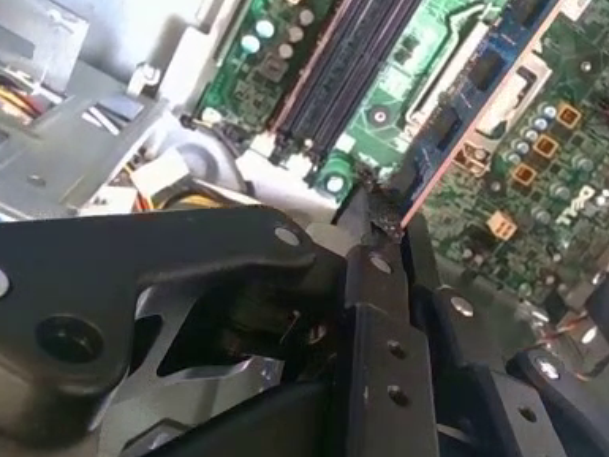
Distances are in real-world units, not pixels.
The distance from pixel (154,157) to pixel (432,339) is 0.237 m.
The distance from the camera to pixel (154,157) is 0.322 m.
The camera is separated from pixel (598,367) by 0.309 m.
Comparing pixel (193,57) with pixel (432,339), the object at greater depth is pixel (193,57).
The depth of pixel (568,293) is 0.338 m.
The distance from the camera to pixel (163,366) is 0.102 m.
